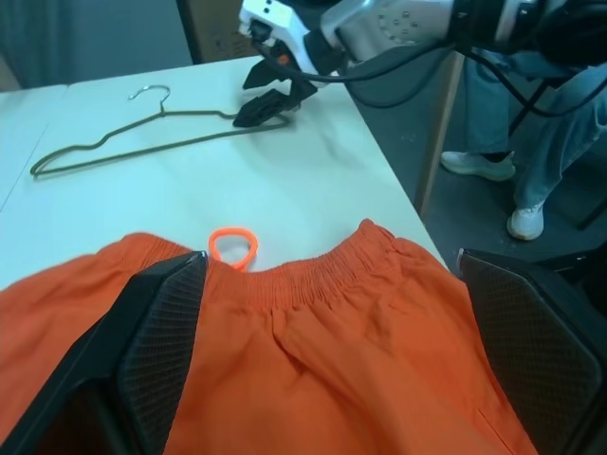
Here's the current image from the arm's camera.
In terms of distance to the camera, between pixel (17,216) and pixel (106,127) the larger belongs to pixel (106,127).
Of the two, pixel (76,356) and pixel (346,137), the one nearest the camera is pixel (76,356).
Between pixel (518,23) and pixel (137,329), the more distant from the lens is pixel (518,23).
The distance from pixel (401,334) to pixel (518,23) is 278mm.
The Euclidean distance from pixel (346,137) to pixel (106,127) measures 301mm.
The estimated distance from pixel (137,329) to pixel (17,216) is 389mm.
